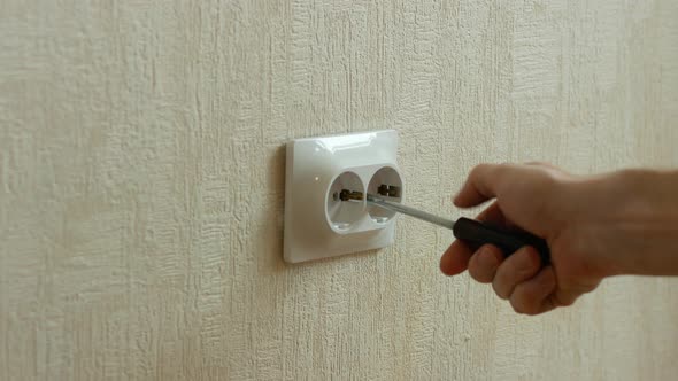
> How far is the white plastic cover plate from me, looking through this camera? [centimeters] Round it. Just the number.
104
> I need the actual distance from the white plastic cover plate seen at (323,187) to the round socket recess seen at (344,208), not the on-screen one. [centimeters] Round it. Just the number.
3
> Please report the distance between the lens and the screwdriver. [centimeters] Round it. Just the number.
101
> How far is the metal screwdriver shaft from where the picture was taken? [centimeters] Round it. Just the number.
104
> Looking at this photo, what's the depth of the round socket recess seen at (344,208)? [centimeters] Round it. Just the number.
107
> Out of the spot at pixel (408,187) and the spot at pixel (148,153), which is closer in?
spot at pixel (148,153)
